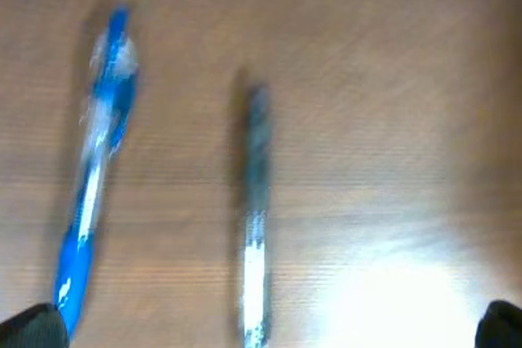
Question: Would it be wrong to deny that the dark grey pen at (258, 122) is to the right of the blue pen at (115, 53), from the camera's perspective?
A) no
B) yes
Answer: B) yes

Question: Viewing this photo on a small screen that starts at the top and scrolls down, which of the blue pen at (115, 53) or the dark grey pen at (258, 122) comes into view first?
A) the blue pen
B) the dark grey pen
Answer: A) the blue pen

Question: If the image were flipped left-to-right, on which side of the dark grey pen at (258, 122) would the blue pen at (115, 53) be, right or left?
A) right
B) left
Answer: A) right

